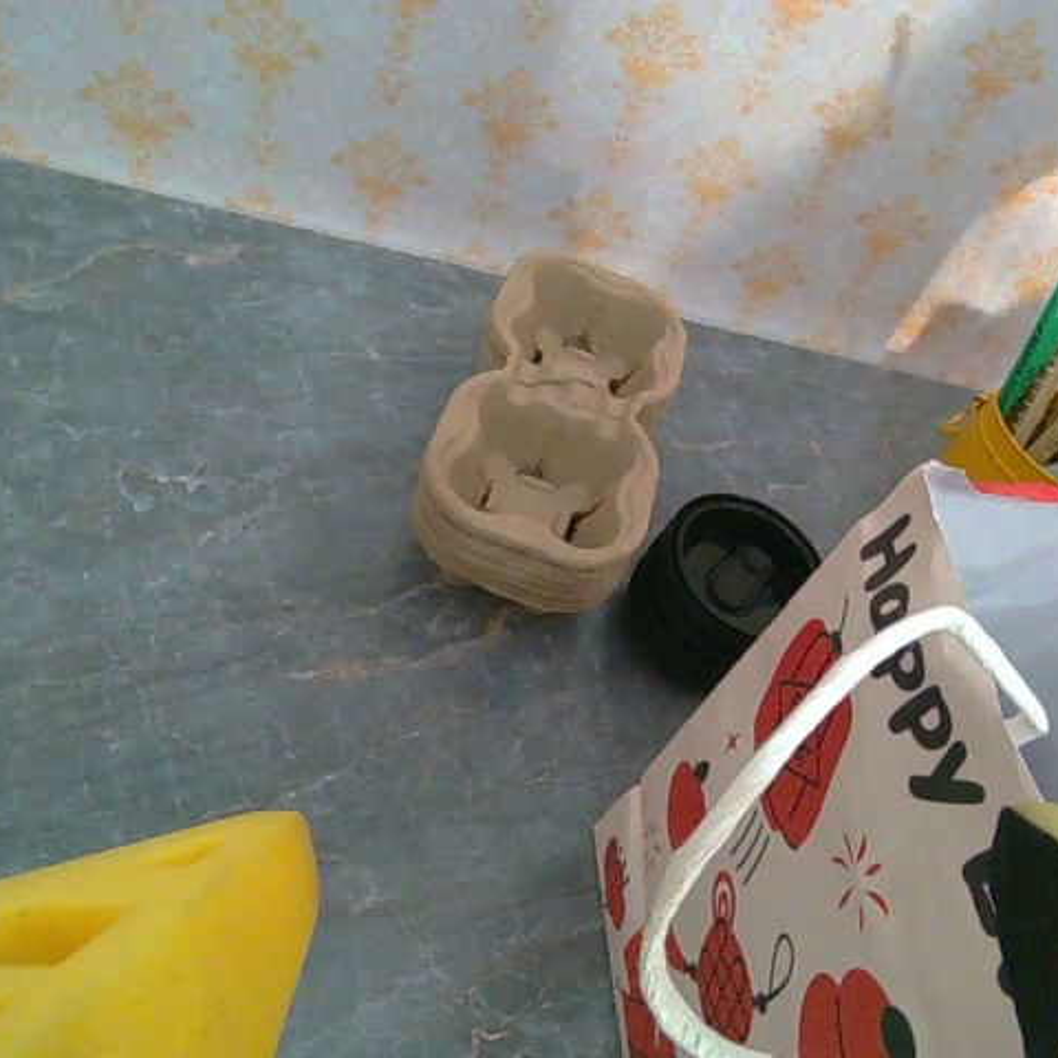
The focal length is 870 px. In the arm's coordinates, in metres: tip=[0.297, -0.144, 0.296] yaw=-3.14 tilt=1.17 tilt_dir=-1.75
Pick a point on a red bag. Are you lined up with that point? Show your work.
Red bag: at (825, 772)
Going straight down, the gripper lands: below the image
Offset right in the image ≈ 0.076 m
Offset up in the image ≈ 0.053 m
Image right, in the arm's axes = (cos(yaw), sin(yaw)) = (cos(-3.14), sin(-3.14)) = (-1.000, -0.002)
Image up, in the arm's axes = (-sin(yaw), cos(yaw)) = (0.002, -1.000)
Move = offset right * image right + offset up * image up = 0.076 * (-1.000, -0.002) + 0.053 * (0.002, -1.000) = (-0.076, -0.053) m
New position = tip + move = (0.297, -0.144) + (-0.076, -0.053) = (0.221, -0.197) m
Distance to move = sqrt((-0.076)^2 + (-0.053)^2) = 0.093 m
Lined up (within 0.02 m)? 0.093 >= 0.02, so no
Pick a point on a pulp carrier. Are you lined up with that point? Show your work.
Pulp carrier: at (532, 450)
Going straight down, the gripper lands: below the image
Offset right in the image ≈ 0.030 m
Offset up in the image ≈ 0.279 m
Image right, in the arm's axes = (cos(yaw), sin(yaw)) = (cos(-3.14), sin(-3.14)) = (-1.000, -0.002)
Image up, in the arm's axes = (-sin(yaw), cos(yaw)) = (0.002, -1.000)
Move = offset right * image right + offset up * image up = 0.030 * (-1.000, -0.002) + 0.279 * (0.002, -1.000) = (-0.029, -0.279) m
New position = tip + move = (0.297, -0.144) + (-0.029, -0.279) = (0.268, -0.423) m
Distance to move = sqrt((-0.029)^2 + (-0.279)^2) = 0.281 m
Lined up (within 0.02 m)? 0.281 >= 0.02, so no
